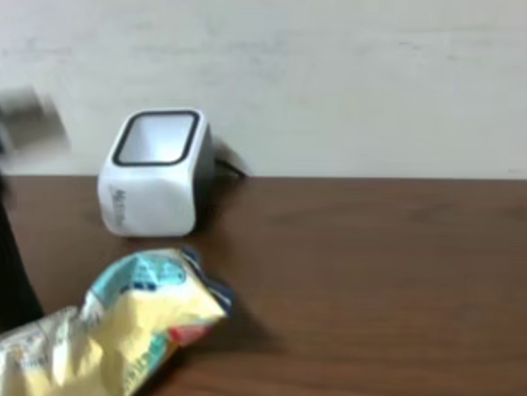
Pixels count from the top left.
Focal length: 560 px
Q: To back away from the scanner, should the gripper move toward the right or left side of the image?
A: Right
Q: A vertical line starts at the photo's centre and slides sideways. To reach a side edge without ever crossing the bag near 57,367, which way should it slide, left or right?
A: Right
Q: Gust hitting the bag near 57,367 on its outward-facing side: would it move right or left in the photo?
A: Right
Q: Which side edge, left or right, would the scanner leave the frame through if it took the longest horizontal path out?
A: Right
